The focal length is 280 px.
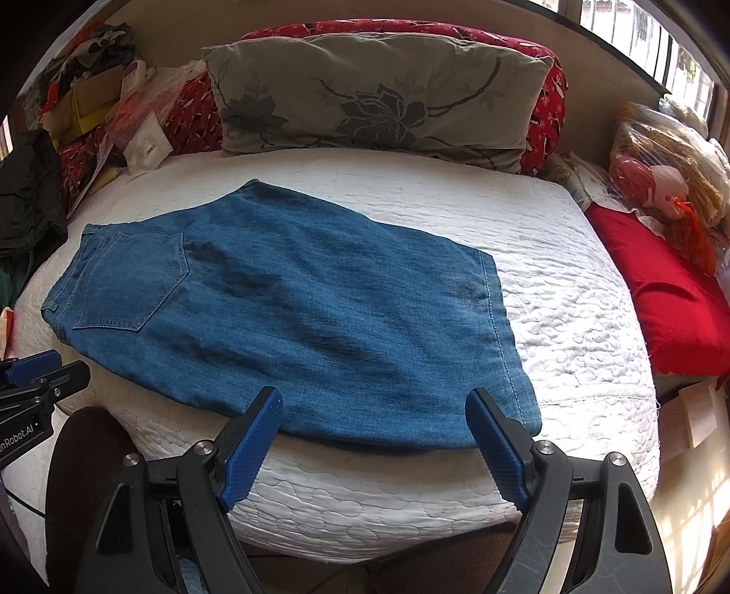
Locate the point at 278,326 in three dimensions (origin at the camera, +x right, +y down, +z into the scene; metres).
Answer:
(-0.077, 0.011, 0.222)

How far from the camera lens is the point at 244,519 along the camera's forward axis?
17.1 cm

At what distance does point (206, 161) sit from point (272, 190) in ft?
1.143

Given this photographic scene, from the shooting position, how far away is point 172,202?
1.165 ft

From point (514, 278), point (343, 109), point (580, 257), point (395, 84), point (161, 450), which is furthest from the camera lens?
point (343, 109)

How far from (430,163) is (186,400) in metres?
0.506

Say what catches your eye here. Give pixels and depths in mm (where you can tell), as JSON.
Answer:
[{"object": "grey flowered pillow", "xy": [379, 96], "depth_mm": 383}, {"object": "red patterned cushion", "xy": [548, 114], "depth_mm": 417}, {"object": "clear bag", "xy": [662, 183]}, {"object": "plain red pillow", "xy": [675, 311]}]

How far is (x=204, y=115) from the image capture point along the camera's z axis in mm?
482

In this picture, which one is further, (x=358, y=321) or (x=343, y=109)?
(x=343, y=109)

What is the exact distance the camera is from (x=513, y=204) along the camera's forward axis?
386 millimetres

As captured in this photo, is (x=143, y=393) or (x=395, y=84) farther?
(x=395, y=84)

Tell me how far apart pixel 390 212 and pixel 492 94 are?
313 millimetres

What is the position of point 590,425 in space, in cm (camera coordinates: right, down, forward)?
(20.6, 10.5, 19.0)

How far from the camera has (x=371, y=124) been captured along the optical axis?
17.25 inches

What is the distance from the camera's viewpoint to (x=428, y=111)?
1.306 feet

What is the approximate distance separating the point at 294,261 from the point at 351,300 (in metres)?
0.067

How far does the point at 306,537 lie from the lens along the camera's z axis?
168mm

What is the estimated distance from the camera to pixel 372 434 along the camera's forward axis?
6.64 inches
